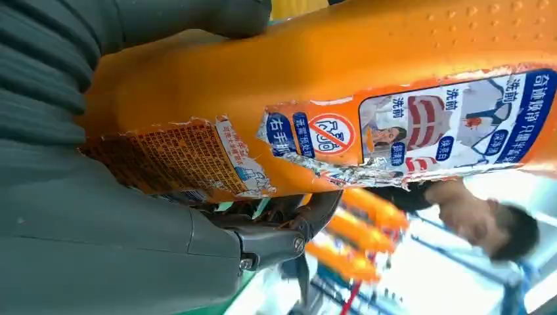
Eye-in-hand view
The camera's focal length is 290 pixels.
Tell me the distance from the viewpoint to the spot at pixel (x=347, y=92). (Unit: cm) Around 10.8 centimetres.
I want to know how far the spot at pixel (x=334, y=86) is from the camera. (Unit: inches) The camera is 4.2 inches from the spot at pixel (x=334, y=86).
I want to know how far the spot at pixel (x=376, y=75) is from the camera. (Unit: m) That's 0.104 metres.
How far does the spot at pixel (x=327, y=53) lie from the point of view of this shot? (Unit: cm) 10.5 centimetres.
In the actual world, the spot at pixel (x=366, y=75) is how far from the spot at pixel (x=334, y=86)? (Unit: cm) Just about 1.2 centimetres.
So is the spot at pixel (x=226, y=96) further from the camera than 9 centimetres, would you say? yes
